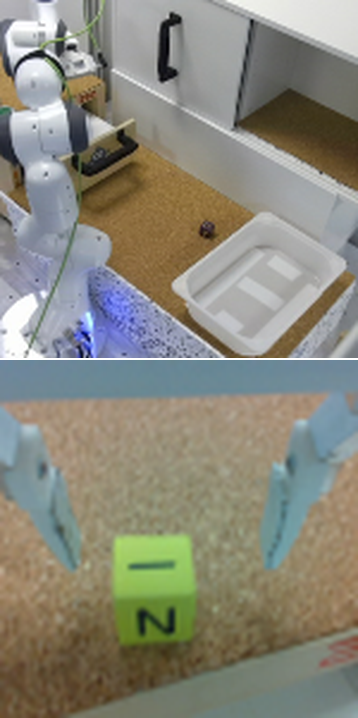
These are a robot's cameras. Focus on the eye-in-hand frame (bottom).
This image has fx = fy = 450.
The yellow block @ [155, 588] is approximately 1.2 inches in width.
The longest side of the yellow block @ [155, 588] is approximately 1.9 inches.
